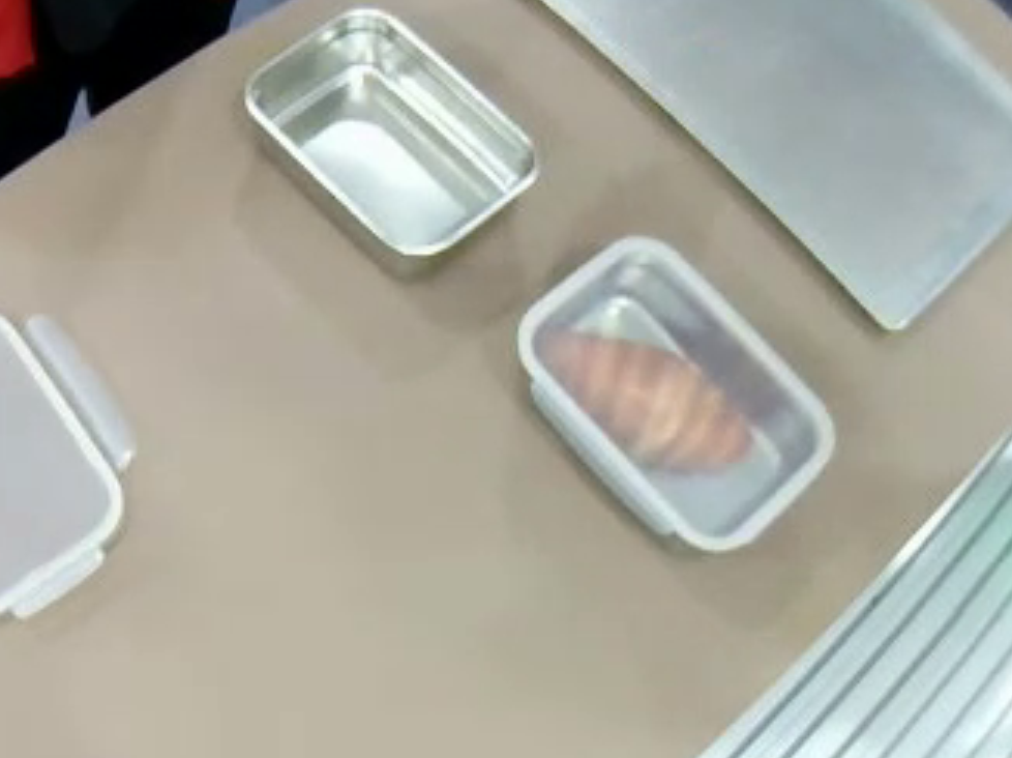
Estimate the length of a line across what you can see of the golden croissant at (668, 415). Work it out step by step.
True span ~ 12.3 cm
Opposite edges: (586, 333), (720, 467)
Span in pixels = sqrt((720 - 586)**2 + (467 - 333)**2) = 190 px
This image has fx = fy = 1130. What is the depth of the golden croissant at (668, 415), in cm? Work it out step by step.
Distance = focal length * true span / span in pixels = 1130 * 12.3 / 190 = 73.2 cm
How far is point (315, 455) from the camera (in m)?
0.698
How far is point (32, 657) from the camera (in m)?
0.654
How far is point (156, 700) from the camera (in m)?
0.652
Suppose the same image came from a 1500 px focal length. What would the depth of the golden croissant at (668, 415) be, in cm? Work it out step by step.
Distance = focal length * true span / span in pixels = 1500 * 12.3 / 190 = 97.1 cm
